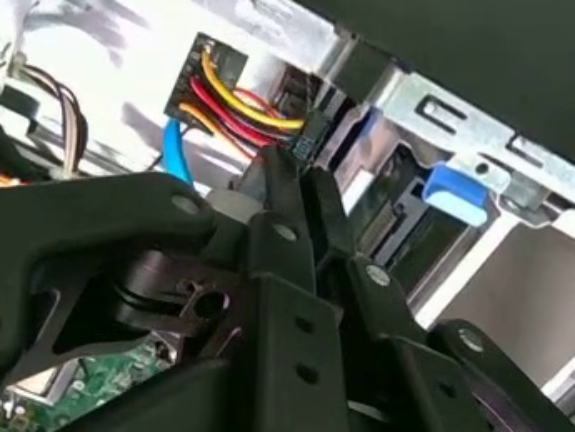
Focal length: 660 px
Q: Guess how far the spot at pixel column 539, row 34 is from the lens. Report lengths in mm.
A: Approx. 142 mm.
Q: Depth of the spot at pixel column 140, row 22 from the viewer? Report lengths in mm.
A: Approx. 304 mm.
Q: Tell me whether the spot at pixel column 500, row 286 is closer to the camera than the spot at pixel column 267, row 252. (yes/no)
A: No.
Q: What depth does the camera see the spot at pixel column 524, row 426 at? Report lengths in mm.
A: Approx. 108 mm.
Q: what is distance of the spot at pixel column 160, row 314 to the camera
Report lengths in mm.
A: Approx. 110 mm.
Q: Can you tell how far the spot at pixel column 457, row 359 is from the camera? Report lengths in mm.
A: Approx. 116 mm.
